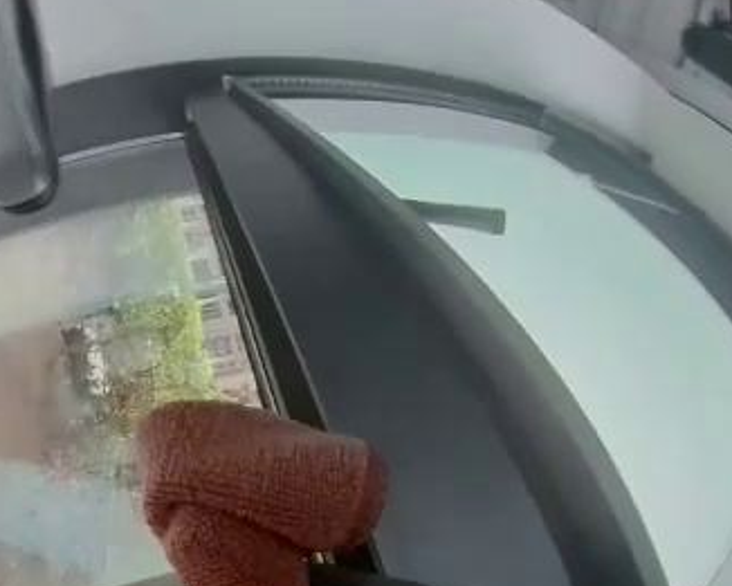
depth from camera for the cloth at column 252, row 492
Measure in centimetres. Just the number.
6.5

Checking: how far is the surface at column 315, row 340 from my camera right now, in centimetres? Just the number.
14.9

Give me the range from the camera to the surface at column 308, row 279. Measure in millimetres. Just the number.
178

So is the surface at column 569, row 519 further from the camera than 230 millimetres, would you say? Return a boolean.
False

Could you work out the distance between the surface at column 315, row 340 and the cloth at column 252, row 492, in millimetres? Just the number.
87

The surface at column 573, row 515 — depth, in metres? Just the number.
0.101

